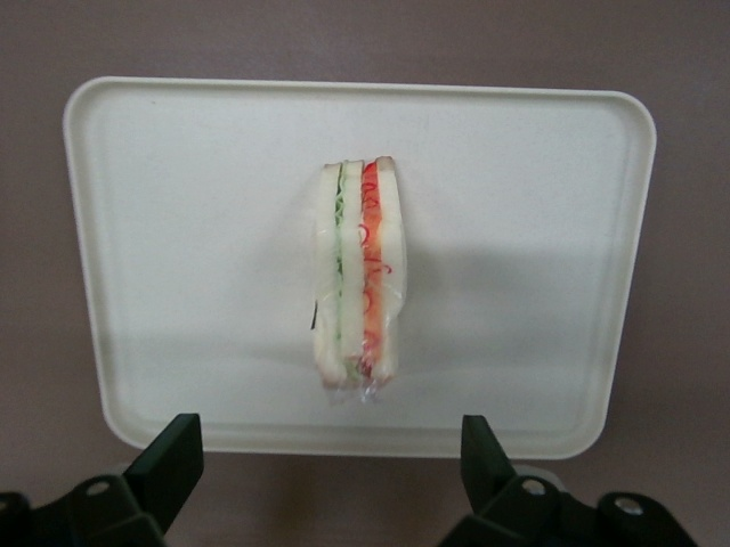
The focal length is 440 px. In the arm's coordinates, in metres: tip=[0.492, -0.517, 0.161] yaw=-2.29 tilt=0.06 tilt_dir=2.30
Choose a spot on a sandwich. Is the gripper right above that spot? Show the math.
Sandwich: pixel (359, 274)
Spot straight below the gripper: (343, 358)
Error right in the picture ≈ 0.008 m
Error up in the picture ≈ 0.036 m
Picture right, in the arm's axes = (cos(yaw), sin(yaw)) = (cos(-2.29), sin(-2.29)) = (-0.659, -0.752)
Picture up, in the arm's axes = (-sin(yaw), cos(yaw)) = (0.752, -0.659)
Move = error right · picture right + error up · picture up = 0.008 · (-0.659, -0.752) + 0.036 · (0.752, -0.659) = (0.022, -0.030) m
New position = tip + move = (0.492, -0.517) + (0.022, -0.030) = (0.514, -0.547) m
Distance to move = √(0.022² + (-0.030)²) = 0.037 m
Lined up (within 0.02 m)? 0.037 ≥ 0.02, so no
